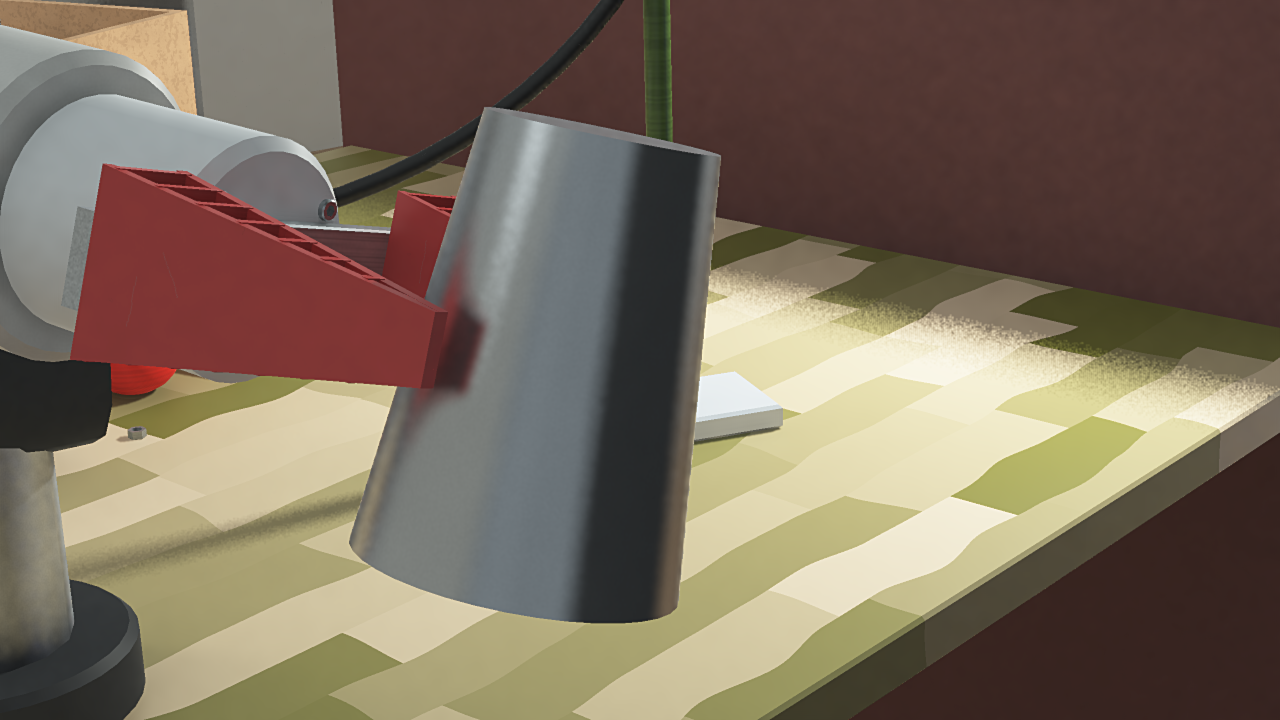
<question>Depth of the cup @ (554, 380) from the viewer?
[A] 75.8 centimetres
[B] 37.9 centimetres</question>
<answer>[B] 37.9 centimetres</answer>
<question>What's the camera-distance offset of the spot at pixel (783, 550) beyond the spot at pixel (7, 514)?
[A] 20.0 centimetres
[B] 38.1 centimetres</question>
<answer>[A] 20.0 centimetres</answer>
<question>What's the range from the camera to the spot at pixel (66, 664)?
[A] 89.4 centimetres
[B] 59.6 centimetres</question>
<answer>[A] 89.4 centimetres</answer>
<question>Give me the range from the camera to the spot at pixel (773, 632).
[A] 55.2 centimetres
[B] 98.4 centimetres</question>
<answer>[B] 98.4 centimetres</answer>
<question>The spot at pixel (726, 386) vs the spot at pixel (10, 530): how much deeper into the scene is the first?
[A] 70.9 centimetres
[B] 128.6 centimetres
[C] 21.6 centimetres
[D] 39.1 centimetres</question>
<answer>[D] 39.1 centimetres</answer>
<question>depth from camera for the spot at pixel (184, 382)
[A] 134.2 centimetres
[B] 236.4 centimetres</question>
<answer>[A] 134.2 centimetres</answer>
